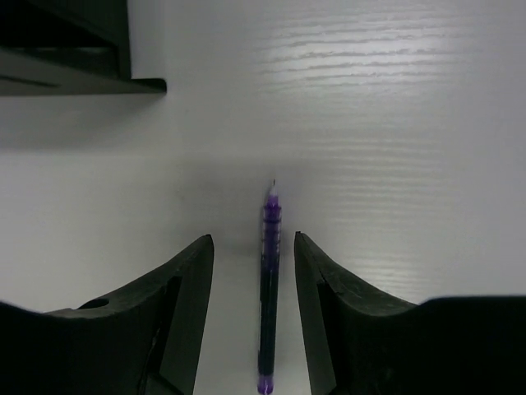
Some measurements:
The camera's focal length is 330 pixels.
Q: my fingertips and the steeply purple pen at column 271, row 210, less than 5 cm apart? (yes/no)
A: Yes
